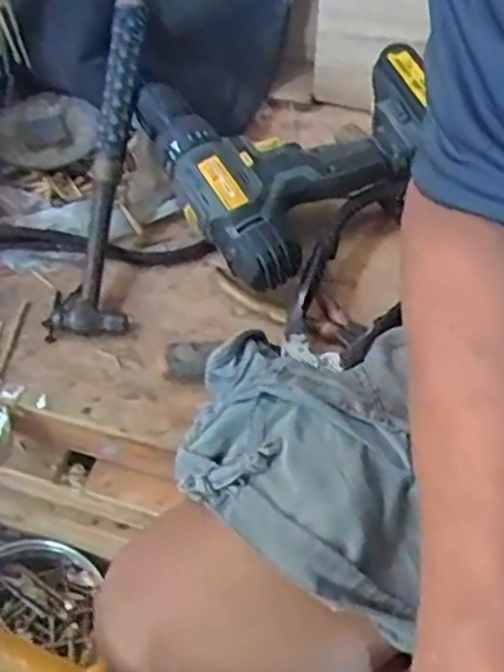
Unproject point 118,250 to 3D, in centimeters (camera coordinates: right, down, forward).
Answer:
(-10.6, -6.8, 58.4)

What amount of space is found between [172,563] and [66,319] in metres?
0.23

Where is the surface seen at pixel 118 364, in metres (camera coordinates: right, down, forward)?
(-0.096, 0.021, 0.528)

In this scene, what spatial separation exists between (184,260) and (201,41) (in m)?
0.20

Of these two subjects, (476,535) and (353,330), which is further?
(353,330)

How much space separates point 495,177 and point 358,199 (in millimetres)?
288

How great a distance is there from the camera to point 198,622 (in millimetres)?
344

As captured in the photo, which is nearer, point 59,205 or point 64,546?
point 59,205

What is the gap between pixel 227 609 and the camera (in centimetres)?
34.1

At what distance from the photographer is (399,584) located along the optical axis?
1.100 feet

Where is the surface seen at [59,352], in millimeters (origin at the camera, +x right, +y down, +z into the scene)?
(-141, 12, 539)

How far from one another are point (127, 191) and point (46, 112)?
0.401ft

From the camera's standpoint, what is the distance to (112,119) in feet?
1.94

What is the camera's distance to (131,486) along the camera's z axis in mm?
548

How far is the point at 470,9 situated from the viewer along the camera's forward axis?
250 millimetres

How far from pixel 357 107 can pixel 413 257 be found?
0.41m

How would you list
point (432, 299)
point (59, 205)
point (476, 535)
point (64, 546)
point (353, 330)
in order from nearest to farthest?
point (476, 535) < point (432, 299) < point (353, 330) < point (59, 205) < point (64, 546)

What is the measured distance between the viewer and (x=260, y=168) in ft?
1.83

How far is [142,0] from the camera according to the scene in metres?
0.63

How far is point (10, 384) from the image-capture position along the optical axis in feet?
1.72

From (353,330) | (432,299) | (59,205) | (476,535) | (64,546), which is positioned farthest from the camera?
(64,546)

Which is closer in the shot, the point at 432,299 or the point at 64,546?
the point at 432,299

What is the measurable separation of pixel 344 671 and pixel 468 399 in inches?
7.49
